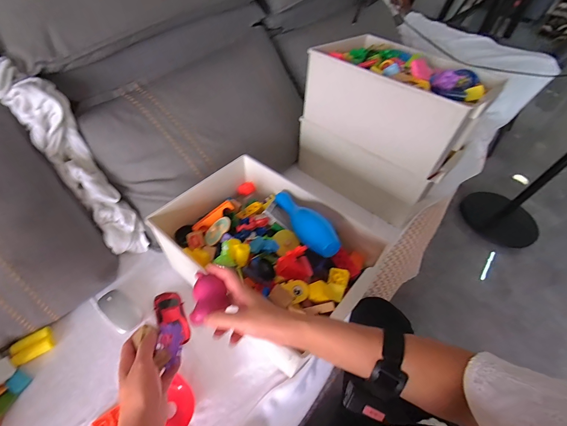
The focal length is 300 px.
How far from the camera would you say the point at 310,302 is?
544 mm

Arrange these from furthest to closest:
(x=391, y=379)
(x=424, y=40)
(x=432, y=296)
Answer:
(x=424, y=40), (x=432, y=296), (x=391, y=379)

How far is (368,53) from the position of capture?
0.79 meters

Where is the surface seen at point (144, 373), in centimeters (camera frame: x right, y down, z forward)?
(-16.8, 19.5, 33.6)

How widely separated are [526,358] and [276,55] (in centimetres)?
137.7

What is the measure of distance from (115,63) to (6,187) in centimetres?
36.4

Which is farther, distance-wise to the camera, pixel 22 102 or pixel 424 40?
pixel 424 40

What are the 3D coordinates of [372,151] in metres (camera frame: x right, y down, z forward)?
(0.223, -0.155, 0.789)

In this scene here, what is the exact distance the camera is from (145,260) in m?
0.71

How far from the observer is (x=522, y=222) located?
1.46 m

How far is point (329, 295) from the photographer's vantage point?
53.6 cm

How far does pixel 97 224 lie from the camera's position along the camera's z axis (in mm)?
660

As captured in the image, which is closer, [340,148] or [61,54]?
[61,54]

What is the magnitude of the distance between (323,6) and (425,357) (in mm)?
1196

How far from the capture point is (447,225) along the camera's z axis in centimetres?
145.0

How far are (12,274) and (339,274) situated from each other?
59.4cm

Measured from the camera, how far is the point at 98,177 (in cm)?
67.4

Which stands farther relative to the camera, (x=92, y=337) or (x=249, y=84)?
(x=249, y=84)

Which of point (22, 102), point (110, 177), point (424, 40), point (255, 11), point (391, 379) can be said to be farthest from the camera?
point (424, 40)

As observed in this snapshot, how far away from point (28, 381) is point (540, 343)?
1.56 metres

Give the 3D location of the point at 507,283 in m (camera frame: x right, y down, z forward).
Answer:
(0.923, 0.297, 1.287)

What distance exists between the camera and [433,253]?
1309 millimetres

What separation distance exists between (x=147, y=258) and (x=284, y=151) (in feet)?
1.63
